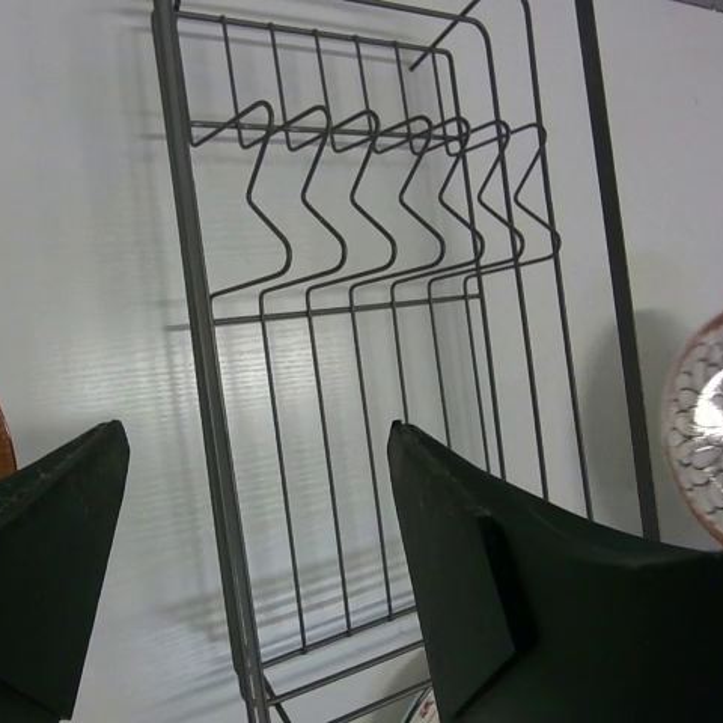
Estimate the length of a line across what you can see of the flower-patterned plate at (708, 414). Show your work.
Actual span ≈ 15.7 cm
Opposite edges: (710, 321), (710, 532)
Span in the image = 532 - 321 = 211 px
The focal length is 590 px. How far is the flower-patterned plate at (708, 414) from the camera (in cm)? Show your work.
Depth = focal length × actual span / span in the image = 590 × 15.7 / 211 = 43.9 cm
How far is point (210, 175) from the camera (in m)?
0.346
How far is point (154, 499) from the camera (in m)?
0.322
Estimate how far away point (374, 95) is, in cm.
40.1
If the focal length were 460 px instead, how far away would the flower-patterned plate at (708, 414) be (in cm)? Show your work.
Depth = focal length × actual span / span in the image = 460 × 15.7 / 211 = 34.2 cm
